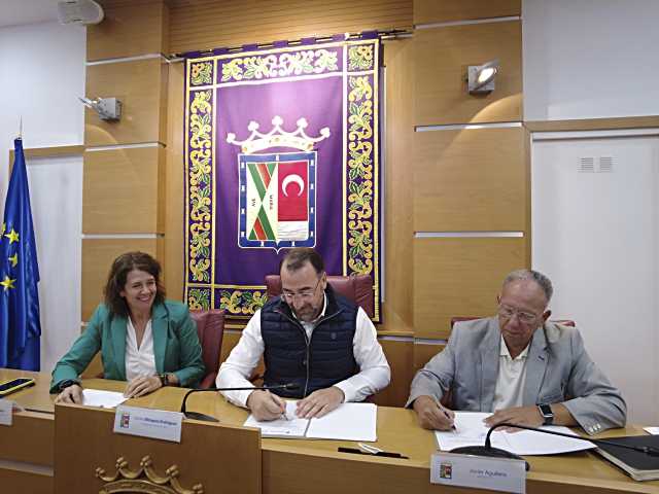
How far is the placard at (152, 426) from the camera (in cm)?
108.8
